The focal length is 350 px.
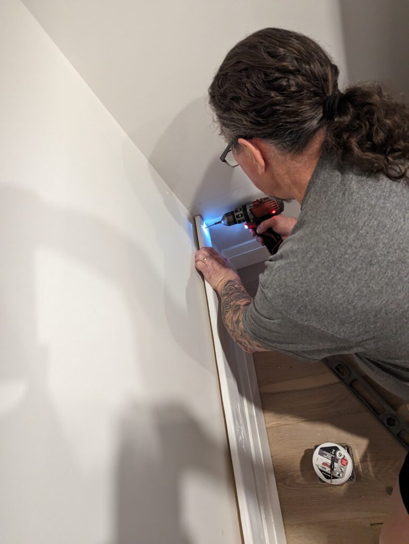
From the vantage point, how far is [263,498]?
3.71ft

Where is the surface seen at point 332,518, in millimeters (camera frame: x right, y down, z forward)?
(423, 811, 1168)

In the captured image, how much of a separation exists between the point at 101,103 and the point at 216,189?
494 millimetres

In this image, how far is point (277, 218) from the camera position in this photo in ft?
3.93

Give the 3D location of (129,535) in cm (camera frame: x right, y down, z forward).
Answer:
(-12, 44, 59)

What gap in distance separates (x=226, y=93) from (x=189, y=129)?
0.36m

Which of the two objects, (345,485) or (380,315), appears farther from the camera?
(345,485)

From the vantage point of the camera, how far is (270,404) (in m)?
1.42

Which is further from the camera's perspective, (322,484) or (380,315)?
(322,484)

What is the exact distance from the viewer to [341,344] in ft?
2.28

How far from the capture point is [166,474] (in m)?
0.73

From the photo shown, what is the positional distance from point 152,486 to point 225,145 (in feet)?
3.08

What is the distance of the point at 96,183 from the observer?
79cm

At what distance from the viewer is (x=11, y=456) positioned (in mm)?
445

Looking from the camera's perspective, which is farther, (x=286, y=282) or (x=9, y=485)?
(x=286, y=282)

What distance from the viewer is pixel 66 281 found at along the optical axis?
62cm

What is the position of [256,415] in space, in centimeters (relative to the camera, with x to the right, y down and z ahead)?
(19, 54, 133)

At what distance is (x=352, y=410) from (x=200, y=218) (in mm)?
910

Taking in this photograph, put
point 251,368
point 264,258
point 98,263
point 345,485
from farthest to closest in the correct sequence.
point 264,258 > point 251,368 > point 345,485 > point 98,263

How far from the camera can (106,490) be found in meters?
0.57

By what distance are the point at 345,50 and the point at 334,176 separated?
460mm

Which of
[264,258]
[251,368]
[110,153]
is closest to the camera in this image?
[110,153]

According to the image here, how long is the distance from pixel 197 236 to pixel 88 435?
0.89m
